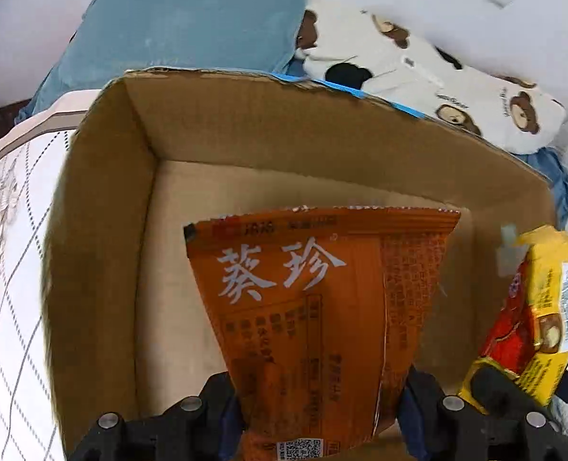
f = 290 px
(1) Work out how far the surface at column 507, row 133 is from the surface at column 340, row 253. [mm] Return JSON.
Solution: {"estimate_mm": 1080}
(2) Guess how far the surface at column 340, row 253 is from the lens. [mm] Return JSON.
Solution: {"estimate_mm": 69}
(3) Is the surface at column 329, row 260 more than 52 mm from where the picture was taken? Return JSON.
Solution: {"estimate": true}
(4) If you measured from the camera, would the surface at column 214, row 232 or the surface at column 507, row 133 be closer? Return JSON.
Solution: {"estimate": "surface at column 214, row 232"}
